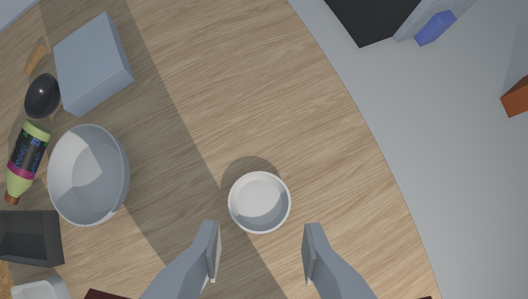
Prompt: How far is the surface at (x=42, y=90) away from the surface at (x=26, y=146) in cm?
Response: 11.9

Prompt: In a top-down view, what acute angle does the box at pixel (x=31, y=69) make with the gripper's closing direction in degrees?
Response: 69

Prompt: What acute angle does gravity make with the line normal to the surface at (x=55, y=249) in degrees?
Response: 90

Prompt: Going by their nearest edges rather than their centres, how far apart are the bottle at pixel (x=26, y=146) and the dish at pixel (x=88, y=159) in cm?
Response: 4.8

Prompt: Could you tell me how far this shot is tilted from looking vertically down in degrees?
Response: 11

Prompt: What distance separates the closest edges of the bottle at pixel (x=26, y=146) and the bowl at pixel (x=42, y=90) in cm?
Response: 0.5

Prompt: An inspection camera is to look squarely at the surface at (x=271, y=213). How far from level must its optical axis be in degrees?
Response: 90

